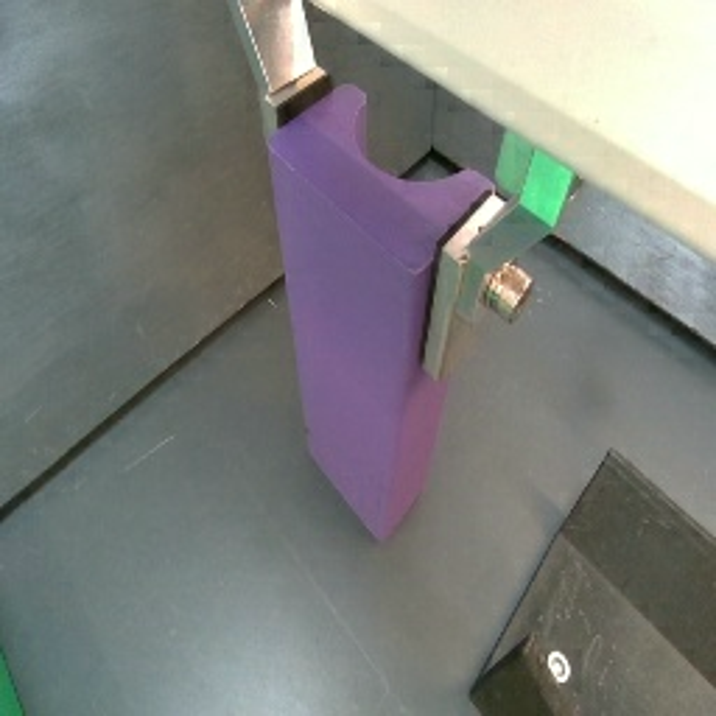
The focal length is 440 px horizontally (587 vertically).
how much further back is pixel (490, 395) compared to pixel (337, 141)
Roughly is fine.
14 centimetres

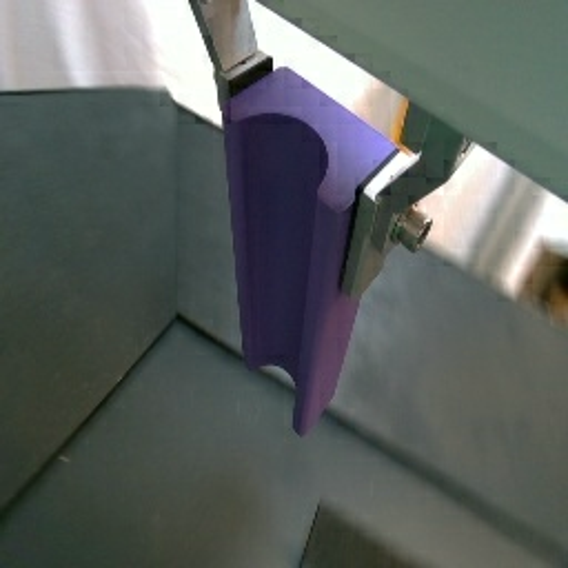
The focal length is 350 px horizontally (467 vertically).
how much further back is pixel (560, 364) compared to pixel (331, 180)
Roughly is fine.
31 centimetres

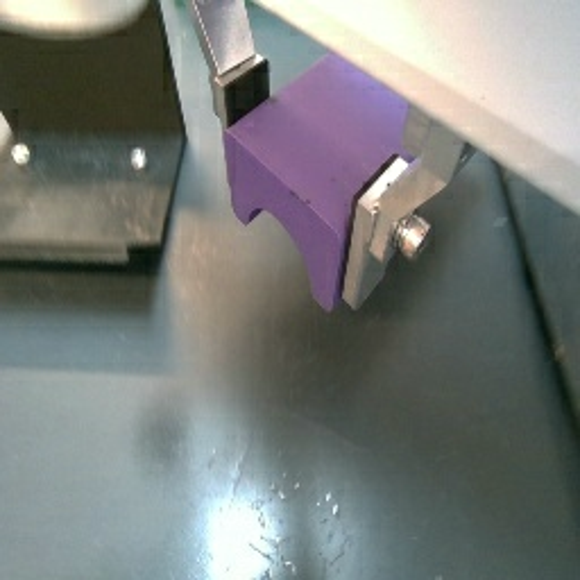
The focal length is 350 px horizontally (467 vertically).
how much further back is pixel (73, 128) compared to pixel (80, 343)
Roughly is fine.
6 centimetres

